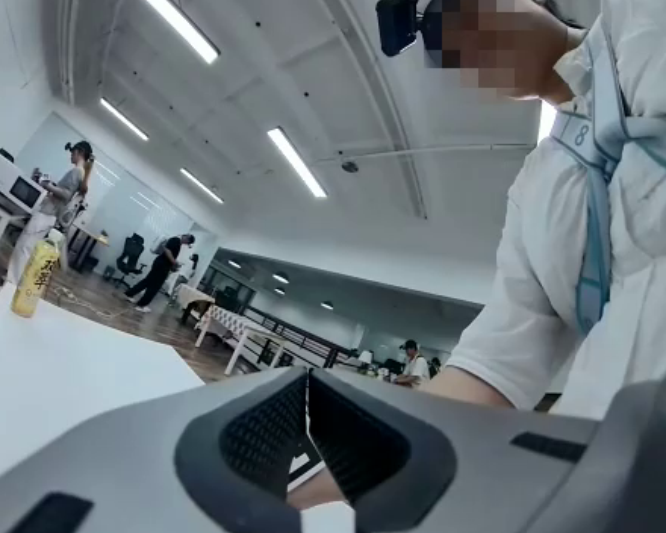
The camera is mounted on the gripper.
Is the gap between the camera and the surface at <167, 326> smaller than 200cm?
No
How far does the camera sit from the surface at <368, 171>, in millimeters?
Roughly 3247mm.
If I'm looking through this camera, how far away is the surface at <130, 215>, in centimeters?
The surface at <130, 215> sits about 386.6cm away.
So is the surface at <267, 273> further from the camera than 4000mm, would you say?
Yes
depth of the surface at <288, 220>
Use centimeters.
The surface at <288, 220> sits about 499.6cm away.
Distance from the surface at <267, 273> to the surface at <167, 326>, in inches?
Straight line: 103.1in.
